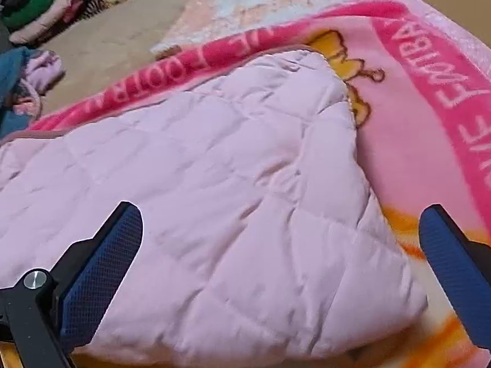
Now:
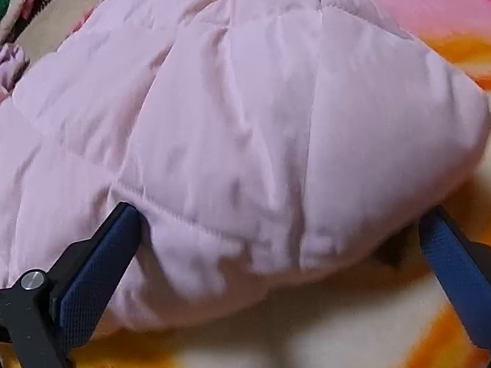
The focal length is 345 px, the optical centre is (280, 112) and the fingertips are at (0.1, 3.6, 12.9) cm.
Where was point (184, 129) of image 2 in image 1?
[264, 274]
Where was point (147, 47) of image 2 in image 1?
[230, 191]
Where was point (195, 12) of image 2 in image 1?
[269, 174]
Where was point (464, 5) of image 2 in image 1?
[450, 195]
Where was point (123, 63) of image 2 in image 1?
[210, 195]
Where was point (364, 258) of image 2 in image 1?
[341, 354]
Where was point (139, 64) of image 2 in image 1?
[223, 203]
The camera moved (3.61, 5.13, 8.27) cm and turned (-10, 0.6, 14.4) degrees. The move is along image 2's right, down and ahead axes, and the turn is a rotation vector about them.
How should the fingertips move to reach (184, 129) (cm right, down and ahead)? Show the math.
Same point in image 1: (264, 274)
Lens distortion: noticeable, but triangulation still works here
Corrected for the turn = (264, 274) rotated by (10, -0.6, -14.4) degrees = (293, 205)
Disparity in x = 293 - 184 = 109 px
Pixels from centre = 293 - 280 = 13 px
Depth = (focal length * move right - pixels from centre * move ahead) / disparity = (345 * 3.61 - 13 * 8.27) / 109 = (1245.45 - 107.51) / 109 = 1137.94 / 109 = 10.4 cm
Right of the camera = (x - centre x) * depth / focal length = (184 - 280) * 10.4 / 345 = -2.9 cm
Down from the camera = (y - centre y) * depth / focal length = (129 - 112) * 10.4 / 345 = 0.5 cm
From the fingertips = (right, down, depth) - fingertips = (-2.9, 0.5, 10.4) - (0.1, 3.6, 12.9) = (-3.0, -3.1, -2.5) cm
Would the fingertips close on that exact spot? no
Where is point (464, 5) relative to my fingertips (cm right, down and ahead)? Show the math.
Same point in image 1: (450, 195)
Lens distortion: too large to triangulate
Estimated depth: about 18.0 cm
Right of the camera: about 11.1 cm
Down from the camera: about -6.5 cm
From the fingertips = (right, down, depth) - fingertips = (11.1, -6.5, 18.0) - (0.1, 3.6, 12.9) = (11.0, -10.1, 5.1) cm
Would the fingertips close on that exact spot? no
